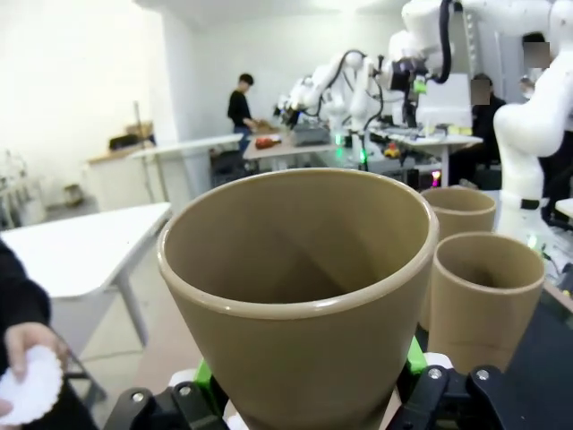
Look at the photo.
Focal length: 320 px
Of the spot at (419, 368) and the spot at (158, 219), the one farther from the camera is the spot at (158, 219).
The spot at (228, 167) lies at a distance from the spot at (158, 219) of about 2286mm.
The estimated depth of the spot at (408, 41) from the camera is 680mm.
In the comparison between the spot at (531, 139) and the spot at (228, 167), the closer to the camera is the spot at (531, 139).
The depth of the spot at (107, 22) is 3421mm.
